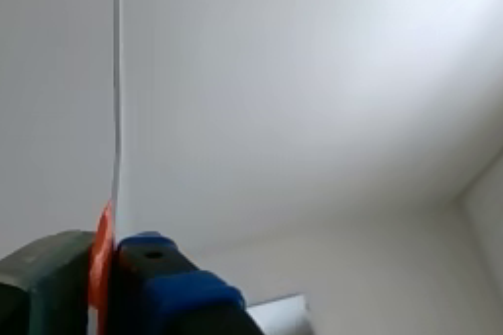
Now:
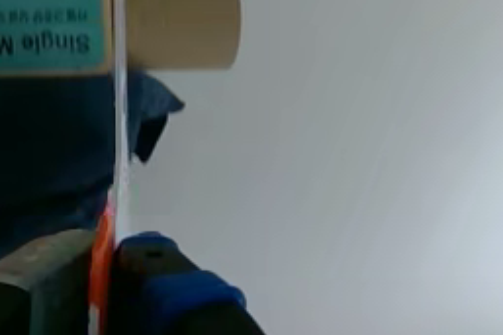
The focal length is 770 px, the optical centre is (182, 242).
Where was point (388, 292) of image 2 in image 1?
[166, 144]
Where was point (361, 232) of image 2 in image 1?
[121, 86]
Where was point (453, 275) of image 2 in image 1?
[224, 114]
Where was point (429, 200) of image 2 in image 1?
[181, 41]
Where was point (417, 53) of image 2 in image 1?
out of view
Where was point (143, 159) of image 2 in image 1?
out of view
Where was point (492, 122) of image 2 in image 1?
out of view
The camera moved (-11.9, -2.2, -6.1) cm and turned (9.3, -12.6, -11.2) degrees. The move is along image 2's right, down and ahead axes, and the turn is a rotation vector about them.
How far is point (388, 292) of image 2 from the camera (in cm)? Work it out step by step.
Match in image 1: (166, 144)
Lens distortion: small
Without the rotation = (166, 144) rotated by (-9.3, 12.6, 11.2) degrees = (344, 284)
Shift in x = 344 - 388 = -44 px
Pixels from centre = 344 - 182 = 162 px
Depth = (focal length * move right - pixels from centre * move ahead) / shift = (770 * (-11.9) - 162 * (-6.1)) / (-44) = (-9163 - (-988.2)) / (-44) = -8174.8 / (-44) = 185.8 cm
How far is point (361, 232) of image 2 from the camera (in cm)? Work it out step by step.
Match in image 1: (121, 86)
Lens distortion: small
Without the rotation = (121, 86) rotated by (-9.3, 12.6, 11.2) degrees = (309, 220)
Shift in x = 309 - 361 = -52 px
Pixels from centre = 309 - 182 = 127 px
Depth = (focal length * move right - pixels from centre * move ahead) / shift = (770 * (-11.9) - 127 * (-6.1)) / (-52) = (-9163 - (-774.7)) / (-52) = -8388.3 / (-52) = 161.3 cm
